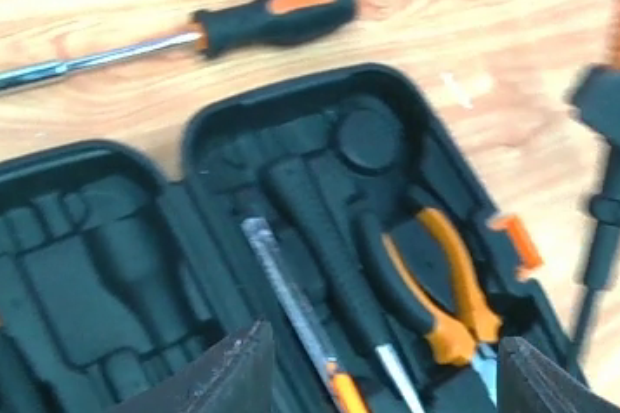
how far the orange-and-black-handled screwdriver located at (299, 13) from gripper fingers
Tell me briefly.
That's about 26.6cm.
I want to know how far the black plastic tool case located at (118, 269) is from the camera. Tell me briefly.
Roughly 29.9cm.
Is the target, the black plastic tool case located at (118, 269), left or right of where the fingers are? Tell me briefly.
Hmm, left.
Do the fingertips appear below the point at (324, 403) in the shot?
No.
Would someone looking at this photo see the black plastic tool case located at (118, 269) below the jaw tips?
No.
